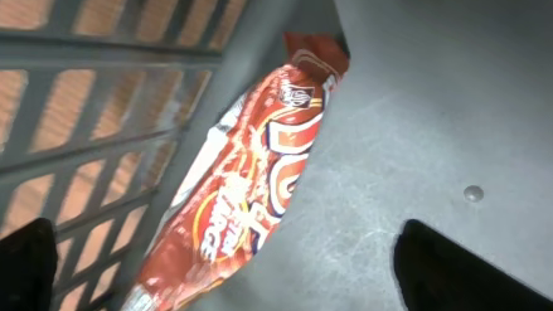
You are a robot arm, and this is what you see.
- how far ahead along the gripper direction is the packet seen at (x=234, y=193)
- about 6.8 centimetres
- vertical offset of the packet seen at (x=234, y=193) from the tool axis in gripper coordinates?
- down 4.1 centimetres
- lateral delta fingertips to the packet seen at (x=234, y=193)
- right 0.5 centimetres
